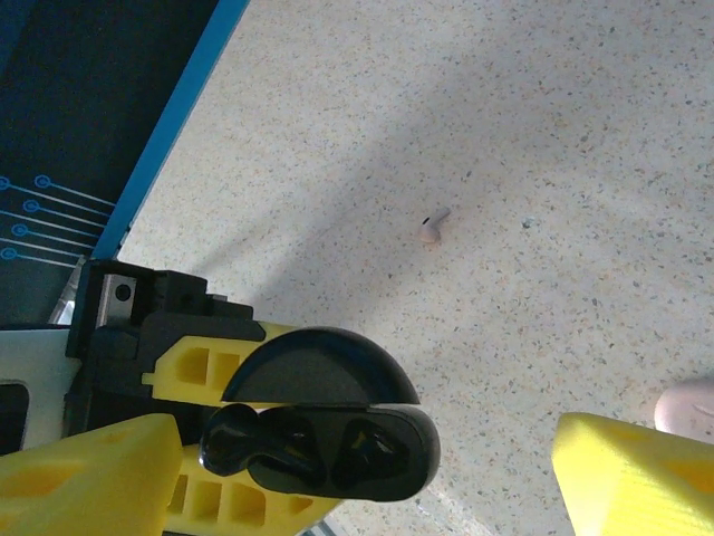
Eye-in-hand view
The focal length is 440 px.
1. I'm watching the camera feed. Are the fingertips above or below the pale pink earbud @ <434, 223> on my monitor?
below
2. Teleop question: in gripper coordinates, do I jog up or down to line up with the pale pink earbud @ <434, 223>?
down
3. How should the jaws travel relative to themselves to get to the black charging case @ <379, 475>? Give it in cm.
0.3 cm to the right; 1.1 cm down; 0.1 cm back
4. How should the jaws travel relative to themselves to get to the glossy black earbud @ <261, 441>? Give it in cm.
2.3 cm to the left; 0.6 cm down; 0.3 cm forward
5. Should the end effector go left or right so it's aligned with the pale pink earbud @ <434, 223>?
right
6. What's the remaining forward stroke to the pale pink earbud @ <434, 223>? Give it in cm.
26.9 cm
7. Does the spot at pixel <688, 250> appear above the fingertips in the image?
yes
